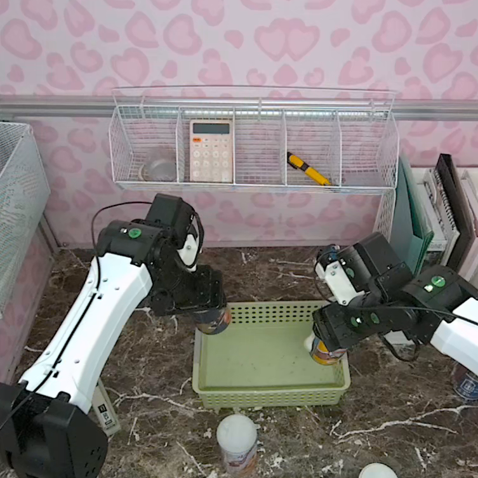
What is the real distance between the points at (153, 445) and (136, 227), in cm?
49.3
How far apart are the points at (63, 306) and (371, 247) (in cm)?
80.2
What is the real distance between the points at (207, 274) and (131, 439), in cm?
39.0
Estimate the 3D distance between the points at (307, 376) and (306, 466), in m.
0.19
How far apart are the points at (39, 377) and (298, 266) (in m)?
0.79
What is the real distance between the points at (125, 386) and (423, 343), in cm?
65.3
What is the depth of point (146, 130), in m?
0.99
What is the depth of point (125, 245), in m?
0.57
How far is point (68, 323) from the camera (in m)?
0.51
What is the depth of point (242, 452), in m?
0.78
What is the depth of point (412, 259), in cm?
85.4
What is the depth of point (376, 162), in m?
1.04
